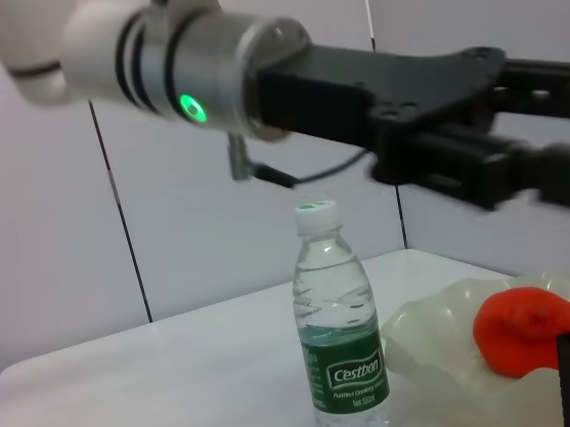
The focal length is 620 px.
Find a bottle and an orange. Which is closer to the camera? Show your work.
Bottle: pixel (341, 353), depth ≈ 43.8 cm
Orange: pixel (529, 318), depth ≈ 48.2 cm
Comparison: 43.8 < 48.2
Answer: bottle
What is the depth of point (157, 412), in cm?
58.6
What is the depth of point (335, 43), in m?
0.889
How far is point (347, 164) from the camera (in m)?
0.933
